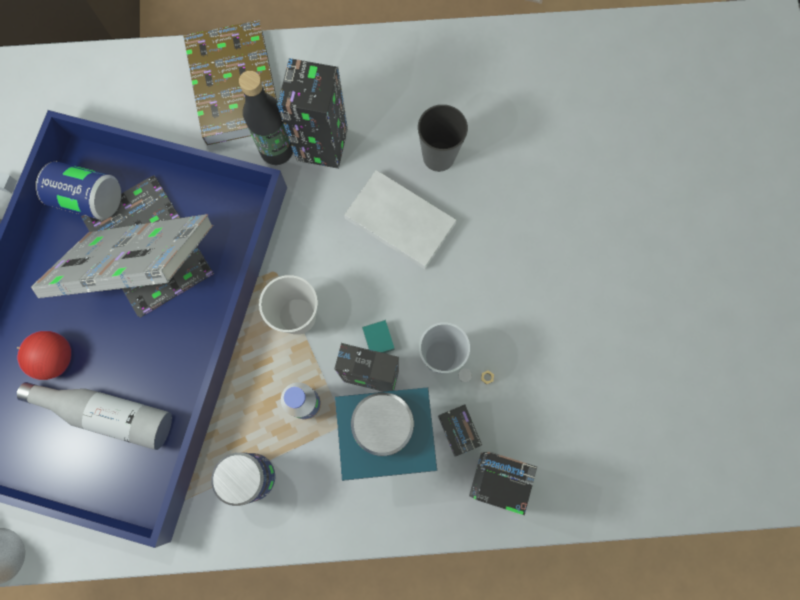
Q1. Find the distance between the bottle located at x=102, y=414 and the camera. Reply in plain English.
A1. It's 107.8 cm away.

Q2. Check whether the distance from the camera to the point at x=80, y=286 is below 160 cm. Return a boolean.
A2. true

Q3. How far does the book located at x=124, y=257 lie from the point of view of this shot? Reply in plain English.
A3. The depth is 106.3 cm.

Q4. Find the depth of the box located at x=503, y=482. Reply in plain English.
A4. Its depth is about 100.5 cm.

Q5. Please give distance of the box located at x=503, y=482 from the can located at x=78, y=190. Reply in plain English.
A5. Around 79.2 cm.

